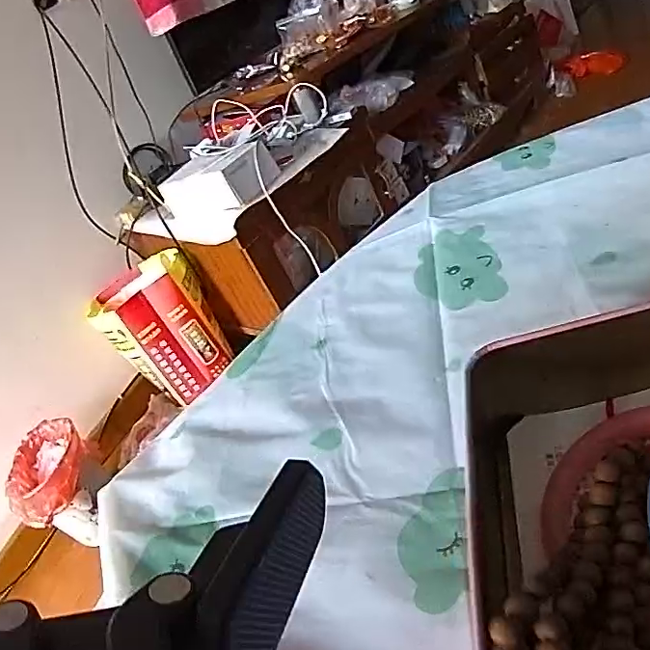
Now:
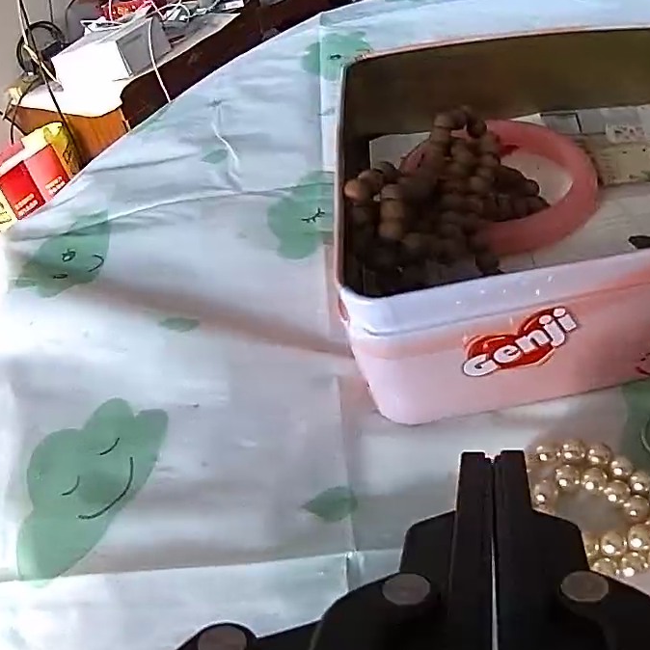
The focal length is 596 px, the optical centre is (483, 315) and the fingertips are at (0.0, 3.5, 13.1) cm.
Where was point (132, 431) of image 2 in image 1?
out of view
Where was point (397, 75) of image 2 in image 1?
[530, 349]
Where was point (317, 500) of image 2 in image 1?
out of view
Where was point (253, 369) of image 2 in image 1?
out of view
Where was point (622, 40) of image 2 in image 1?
out of view
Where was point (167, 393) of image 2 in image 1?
out of view
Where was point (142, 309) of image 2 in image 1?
out of view
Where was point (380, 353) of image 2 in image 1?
out of view
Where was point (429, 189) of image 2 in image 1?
[592, 593]
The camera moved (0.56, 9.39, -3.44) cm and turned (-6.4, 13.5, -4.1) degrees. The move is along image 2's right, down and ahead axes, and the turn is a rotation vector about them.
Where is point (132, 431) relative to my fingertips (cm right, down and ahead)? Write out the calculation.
In image 1: out of view, so can't triangulate
Estimated depth ≈ 14.9 cm
Right of the camera ≈ -10.2 cm
Down from the camera ≈ 3.4 cm
Offset = (right, down, depth) - fingertips = (-10.2, 3.4, 14.9) - (0.0, 3.5, 13.1) = (-10.2, -0.1, 1.8) cm
Is that point where the fingertips would close? no
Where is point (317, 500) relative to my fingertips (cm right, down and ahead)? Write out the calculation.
In image 1: out of view, so can't triangulate
Estimated depth ≈ 14.0 cm
Right of the camera ≈ -4.2 cm
Down from the camera ≈ 4.6 cm
Offset = (right, down, depth) - fingertips = (-4.2, 4.6, 14.0) - (0.0, 3.5, 13.1) = (-4.2, 1.1, 0.9) cm
Is that point where the fingertips would close? maybe
